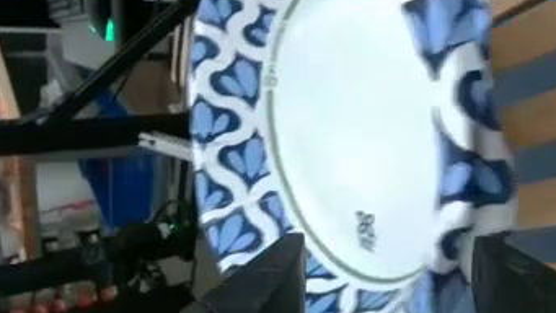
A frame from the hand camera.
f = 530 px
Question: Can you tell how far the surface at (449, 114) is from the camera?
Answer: It's about 5.0 in away.

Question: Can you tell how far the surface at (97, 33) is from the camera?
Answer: It's about 42.9 in away.

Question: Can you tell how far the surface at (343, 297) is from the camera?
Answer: It's about 8.4 in away.

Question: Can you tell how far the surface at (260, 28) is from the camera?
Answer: It's about 8.5 in away.

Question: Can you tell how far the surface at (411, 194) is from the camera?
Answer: It's about 7.2 in away.

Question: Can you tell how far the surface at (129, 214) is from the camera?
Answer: It's about 107.2 in away.

